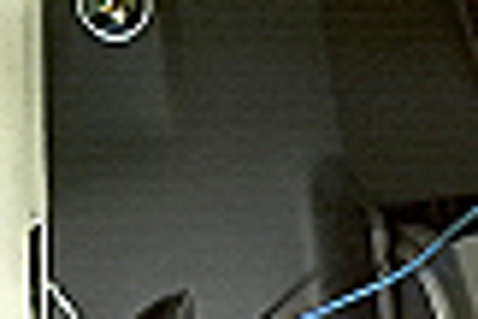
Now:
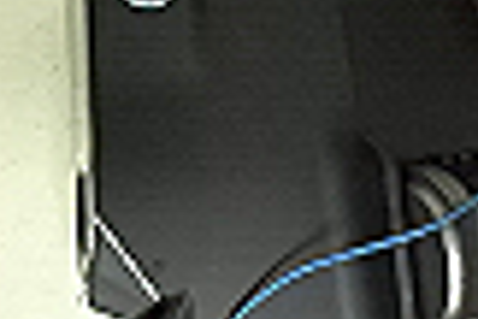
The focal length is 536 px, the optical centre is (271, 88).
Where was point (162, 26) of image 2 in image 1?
[130, 63]
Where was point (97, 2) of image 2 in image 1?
[56, 35]
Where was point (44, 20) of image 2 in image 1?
[0, 28]
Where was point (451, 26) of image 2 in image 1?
[440, 58]
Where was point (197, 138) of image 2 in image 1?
[167, 189]
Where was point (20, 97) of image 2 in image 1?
out of view
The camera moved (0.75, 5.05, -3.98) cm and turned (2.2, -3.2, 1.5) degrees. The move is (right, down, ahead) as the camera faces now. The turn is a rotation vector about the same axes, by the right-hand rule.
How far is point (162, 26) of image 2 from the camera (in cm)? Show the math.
Same point in image 1: (130, 63)
Lens distortion: small
Without the rotation = (130, 63) rotated by (-2.2, 3.2, -1.5) degrees = (161, 87)
Disparity in y = 87 - 26 = 61 px
Pixels from centre = 87 - 88 = -1 px
Depth = (focal length * move down - pixels from centre * move ahead) / disparity = (536 * 5.05 - (-1) * (-3.98)) / 61 = (2706.8 - 3.98) / 61 = 2702.82 / 61 = 44.3 cm
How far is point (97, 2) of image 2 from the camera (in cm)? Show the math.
Same point in image 1: (56, 35)
Lens distortion: small
Without the rotation = (56, 35) rotated by (-2.2, 3.2, -1.5) degrees = (90, 62)
Disparity in y = 62 - 2 = 60 px
Pixels from centre = 62 - 88 = -26 px
Depth = (focal length * move down - pixels from centre * move ahead) / disparity = (536 * 5.05 - (-26) * (-3.98)) / 60 = (2706.8 - 103.48) / 60 = 2603.32 / 60 = 43.4 cm
